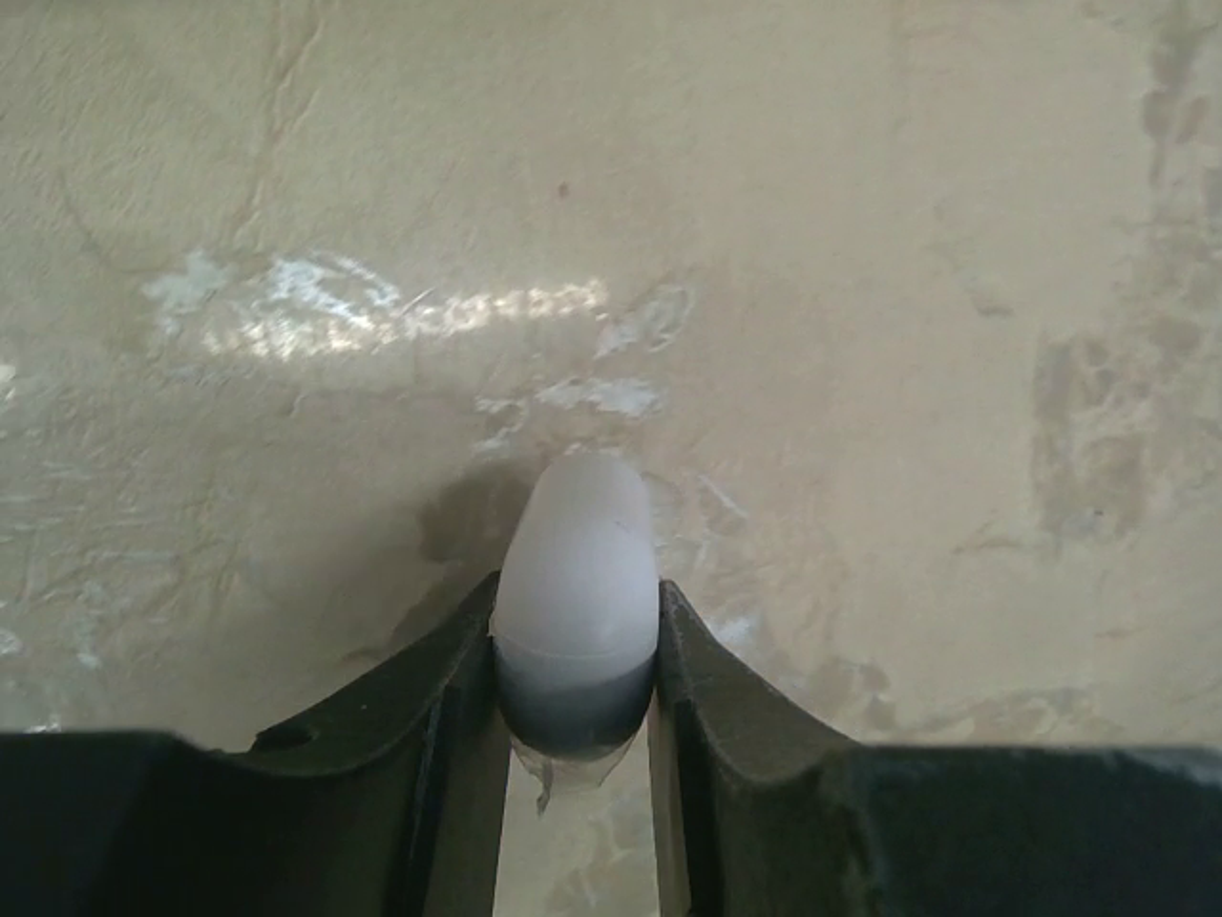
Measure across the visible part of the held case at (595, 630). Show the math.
Real size ≈ 2.4 cm
Edge pixels: (491, 627), (657, 633)
Size in the image = sqrt((657 - 491)^2 + (633 - 627)^2) = 166 px
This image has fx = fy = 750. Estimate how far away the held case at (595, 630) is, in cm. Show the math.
Depth = focal length * real size / size in the image = 750 * 2.4 / 166 = 10.8 cm
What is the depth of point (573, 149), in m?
0.172
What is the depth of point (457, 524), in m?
0.166
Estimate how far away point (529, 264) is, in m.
0.169
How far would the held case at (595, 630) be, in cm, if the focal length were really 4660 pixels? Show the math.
Depth = focal length * real size / size in the image = 4660 * 2.4 / 166 = 67.4 cm
